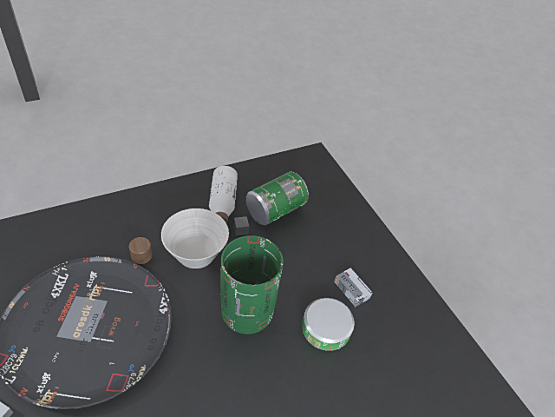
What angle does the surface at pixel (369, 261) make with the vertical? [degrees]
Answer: 90
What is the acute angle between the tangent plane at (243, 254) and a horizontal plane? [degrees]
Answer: 90
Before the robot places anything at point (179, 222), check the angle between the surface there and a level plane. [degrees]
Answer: 67
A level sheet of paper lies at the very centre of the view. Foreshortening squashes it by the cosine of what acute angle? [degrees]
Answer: 43
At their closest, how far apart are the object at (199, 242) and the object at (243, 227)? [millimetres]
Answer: 39
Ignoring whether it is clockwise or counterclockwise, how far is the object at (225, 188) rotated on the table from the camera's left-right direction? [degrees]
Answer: 90
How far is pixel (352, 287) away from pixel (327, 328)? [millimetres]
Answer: 109
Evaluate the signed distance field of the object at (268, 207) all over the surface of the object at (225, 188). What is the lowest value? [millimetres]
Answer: 22
